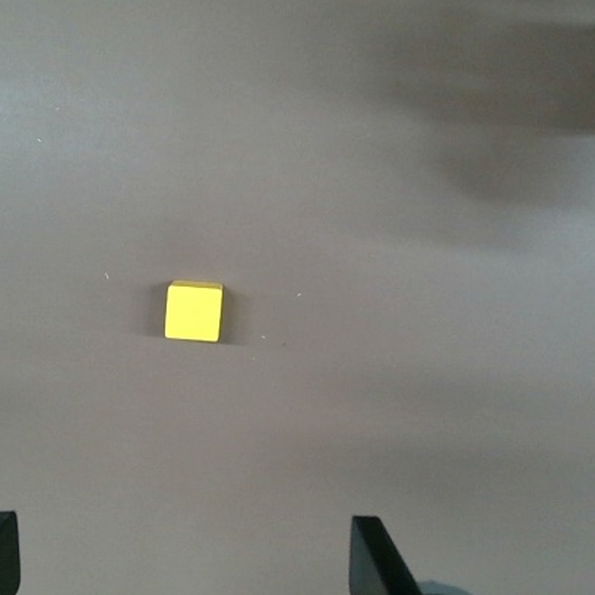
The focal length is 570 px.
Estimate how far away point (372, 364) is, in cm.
57.8
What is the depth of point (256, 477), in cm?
60.1
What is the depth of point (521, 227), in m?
0.552
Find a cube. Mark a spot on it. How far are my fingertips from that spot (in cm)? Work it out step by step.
Where the fingertips would meet: at (190, 529), depth ≈ 16.4 cm
Cube: at (192, 310), depth ≈ 52.1 cm
Ahead = object depth − fingertip depth = 52.1 − 16.4 = 35.7 cm
Right of the fingertips ≈ -2.1 cm
Down from the fingertips ≈ -7.2 cm
Total distance = √(ahead² + right² + down²) = √(35.7² + (-2.1)² + (-7.2)²) = 36.5 cm
